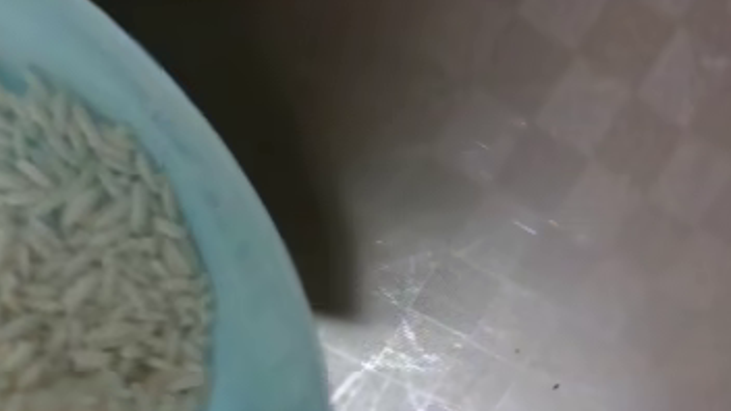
The spot at (x=459, y=293) has a depth from the camera of 12 cm.
Measured from the camera, the spot at (x=277, y=277) is 10 cm away.
The estimated depth of the spot at (x=451, y=48) from the camera is 11 cm.
In this image, the depth of the spot at (x=451, y=248) is roughly 12 cm.
The picture puts the spot at (x=578, y=119) at a depth of 12 cm.
